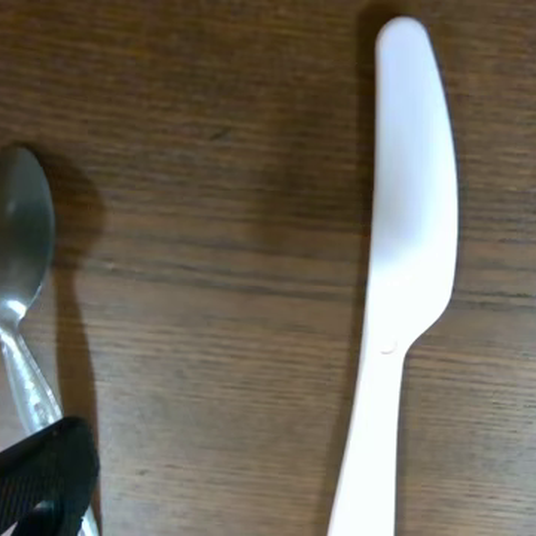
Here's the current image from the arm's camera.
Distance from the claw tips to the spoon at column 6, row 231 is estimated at 9.2 centimetres.
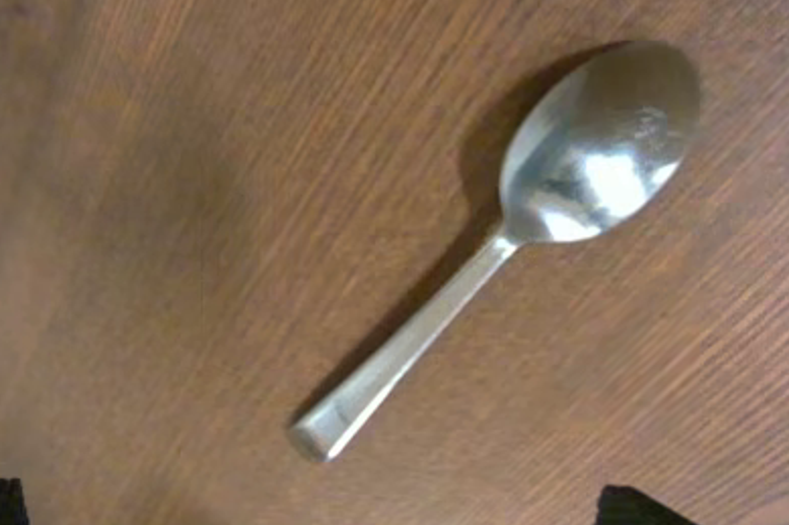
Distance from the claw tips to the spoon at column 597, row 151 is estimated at 14.2 centimetres.
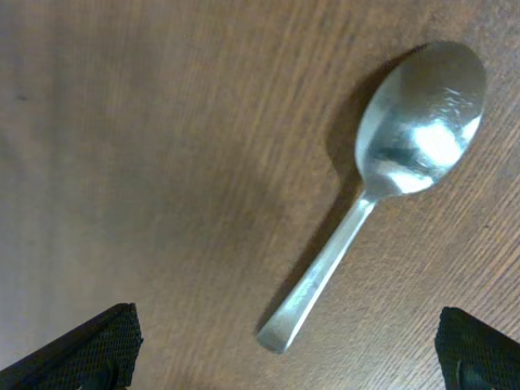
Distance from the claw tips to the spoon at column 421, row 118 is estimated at 9.3 centimetres.
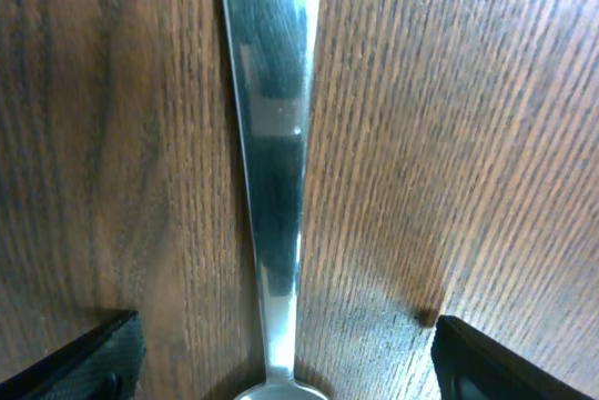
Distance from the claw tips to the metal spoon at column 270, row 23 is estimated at 7.3 centimetres.
